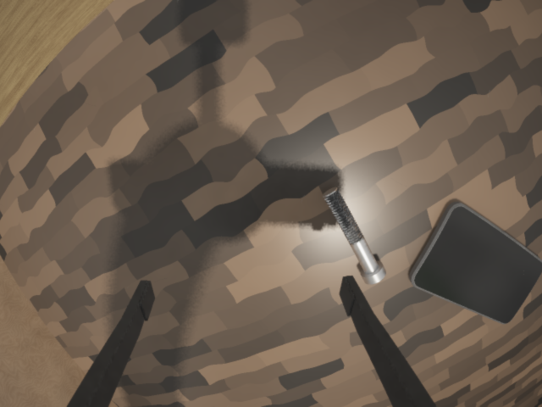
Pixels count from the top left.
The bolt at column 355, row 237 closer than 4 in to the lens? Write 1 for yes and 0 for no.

0

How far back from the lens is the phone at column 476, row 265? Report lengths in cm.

That's 20 cm.

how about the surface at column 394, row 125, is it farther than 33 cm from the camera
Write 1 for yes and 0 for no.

0

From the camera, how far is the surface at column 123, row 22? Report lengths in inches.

It's 7 in away.

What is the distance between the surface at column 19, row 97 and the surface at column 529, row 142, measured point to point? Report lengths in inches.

Around 75 in.

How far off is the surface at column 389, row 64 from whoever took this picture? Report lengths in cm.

That's 18 cm.

